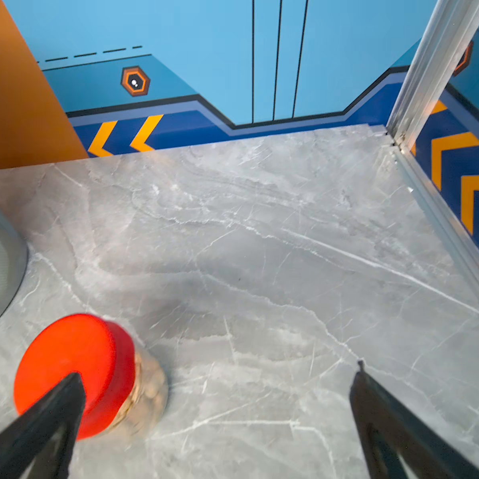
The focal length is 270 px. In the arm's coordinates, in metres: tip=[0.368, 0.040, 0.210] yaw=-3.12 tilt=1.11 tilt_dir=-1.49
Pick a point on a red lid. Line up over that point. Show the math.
Red lid: at (85, 345)
Spot straight below the gripper: (243, 426)
Gap right in the image ≈ -0.095 m
Gap up in the image ≈ 0.034 m
Image right, in the arm's axes = (cos(yaw), sin(yaw)) = (cos(-3.12), sin(-3.12)) = (-1.000, -0.022)
Image up, in the arm's axes = (-sin(yaw), cos(yaw)) = (0.022, -1.000)
Move = gap right · image right + gap up · image up = -0.095 · (-1.000, -0.022) + 0.034 · (0.022, -1.000) = (0.096, -0.032) m
Goal = tip + move = (0.368, 0.040) + (0.096, -0.032) = (0.464, 0.008) m
Distance to move = √(0.096² + (-0.032)²) = 0.101 m
Already lined up (within 0.02 m)? 0.101 ≥ 0.02, so no
